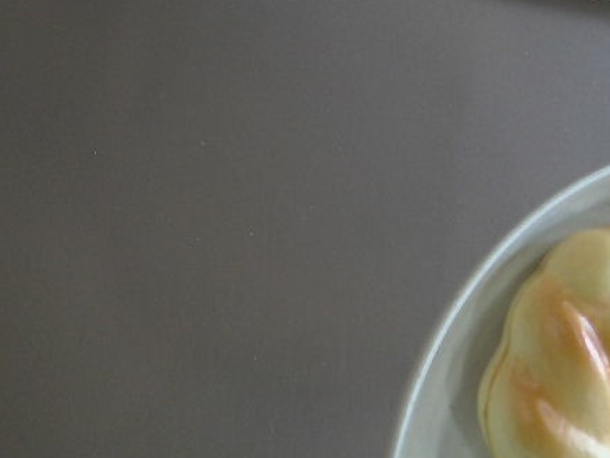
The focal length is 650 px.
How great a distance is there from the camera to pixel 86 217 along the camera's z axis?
300 millimetres

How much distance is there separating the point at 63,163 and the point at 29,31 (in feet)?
0.201

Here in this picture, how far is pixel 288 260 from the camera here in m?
0.321

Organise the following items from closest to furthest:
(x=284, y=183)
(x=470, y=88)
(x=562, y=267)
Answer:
(x=562, y=267) < (x=284, y=183) < (x=470, y=88)

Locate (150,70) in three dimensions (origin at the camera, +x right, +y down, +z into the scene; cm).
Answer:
(-7.3, -7.5, 30.6)

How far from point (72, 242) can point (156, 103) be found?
7.5 cm

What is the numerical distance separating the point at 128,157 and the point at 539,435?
0.220 meters

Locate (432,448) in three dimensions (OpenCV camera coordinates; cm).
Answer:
(3.4, 5.9, 17.4)

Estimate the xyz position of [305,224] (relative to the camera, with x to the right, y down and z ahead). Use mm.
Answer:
(0, -2, 323)

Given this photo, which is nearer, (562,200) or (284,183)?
(562,200)

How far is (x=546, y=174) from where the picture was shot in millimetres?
353

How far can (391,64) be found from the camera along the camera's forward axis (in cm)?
33.3

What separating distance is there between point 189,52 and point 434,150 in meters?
0.134

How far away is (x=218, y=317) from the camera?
31.3cm

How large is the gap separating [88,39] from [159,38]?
0.032m

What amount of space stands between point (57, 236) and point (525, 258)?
211 millimetres

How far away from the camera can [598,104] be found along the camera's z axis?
36.0cm

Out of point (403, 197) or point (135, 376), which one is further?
point (403, 197)

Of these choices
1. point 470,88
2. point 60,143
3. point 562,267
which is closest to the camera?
point 562,267

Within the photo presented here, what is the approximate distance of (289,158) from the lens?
0.321 metres

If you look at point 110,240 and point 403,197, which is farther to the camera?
point 403,197

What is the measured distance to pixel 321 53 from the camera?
0.325 metres

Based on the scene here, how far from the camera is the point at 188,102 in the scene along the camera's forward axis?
31.0cm
